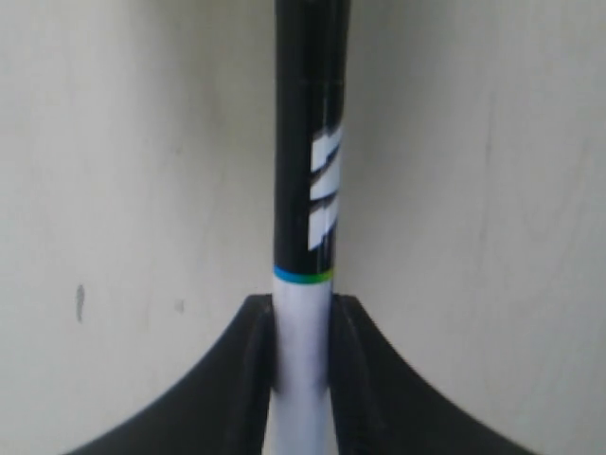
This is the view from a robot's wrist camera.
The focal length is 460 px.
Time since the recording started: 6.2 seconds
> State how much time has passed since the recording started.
6.2 seconds
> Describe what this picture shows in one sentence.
A black and white marker-like stick with white slanted stripes and a thin blue-green band lies upright in the view over a pale, lightly marked surface, with dark gripper fingers on either side of it.
> Which is the closer of the two, the marker at x=306, y=189 or the spot at x=596, y=230?
The marker at x=306, y=189.
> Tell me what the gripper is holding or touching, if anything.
The gripper's dark fingers appear to be closed around the white part of a black and white marker-like stick.
